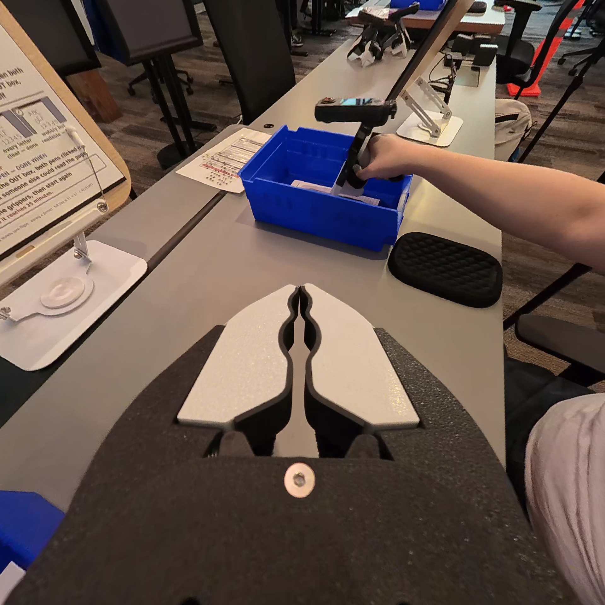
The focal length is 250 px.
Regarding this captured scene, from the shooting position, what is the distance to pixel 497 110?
52.89 inches

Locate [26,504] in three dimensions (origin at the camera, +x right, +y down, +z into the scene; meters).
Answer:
(-0.264, 0.193, 0.243)

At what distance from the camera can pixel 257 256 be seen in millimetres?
473

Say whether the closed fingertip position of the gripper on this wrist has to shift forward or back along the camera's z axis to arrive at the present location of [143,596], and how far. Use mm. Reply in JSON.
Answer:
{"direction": "back", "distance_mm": 108}

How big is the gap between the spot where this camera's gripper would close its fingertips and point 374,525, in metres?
0.111

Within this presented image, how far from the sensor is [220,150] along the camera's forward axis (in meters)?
0.690

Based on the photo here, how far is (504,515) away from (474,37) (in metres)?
1.870

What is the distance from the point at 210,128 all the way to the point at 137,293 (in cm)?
241.3

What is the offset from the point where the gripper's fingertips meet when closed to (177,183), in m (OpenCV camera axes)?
(-0.296, -0.274, 0.459)

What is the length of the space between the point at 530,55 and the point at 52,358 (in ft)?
9.405

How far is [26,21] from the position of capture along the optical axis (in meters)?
0.643

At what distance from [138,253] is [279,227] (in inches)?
10.74

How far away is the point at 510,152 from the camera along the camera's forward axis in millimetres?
1402

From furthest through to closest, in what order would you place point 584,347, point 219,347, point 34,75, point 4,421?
point 584,347 > point 4,421 > point 34,75 > point 219,347

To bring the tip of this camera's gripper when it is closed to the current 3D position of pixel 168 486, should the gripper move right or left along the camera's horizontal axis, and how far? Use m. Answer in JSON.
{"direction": "left", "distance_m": 0.024}

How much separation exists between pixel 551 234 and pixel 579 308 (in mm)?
1304

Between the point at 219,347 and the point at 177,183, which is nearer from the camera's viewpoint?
the point at 219,347

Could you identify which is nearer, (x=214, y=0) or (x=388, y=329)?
(x=388, y=329)

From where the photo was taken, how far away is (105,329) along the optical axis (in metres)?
0.388

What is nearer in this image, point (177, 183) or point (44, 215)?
point (44, 215)

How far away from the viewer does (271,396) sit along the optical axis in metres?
0.070

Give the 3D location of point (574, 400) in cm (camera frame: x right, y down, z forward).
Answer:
(44.5, 16.0, 41.5)

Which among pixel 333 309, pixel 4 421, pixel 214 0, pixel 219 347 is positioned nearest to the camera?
pixel 219 347

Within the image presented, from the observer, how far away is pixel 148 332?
15.18 inches

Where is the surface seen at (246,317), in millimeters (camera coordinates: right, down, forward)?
(-22, 6, 100)

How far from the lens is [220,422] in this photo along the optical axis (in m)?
0.063

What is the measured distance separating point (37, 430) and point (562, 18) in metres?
2.757
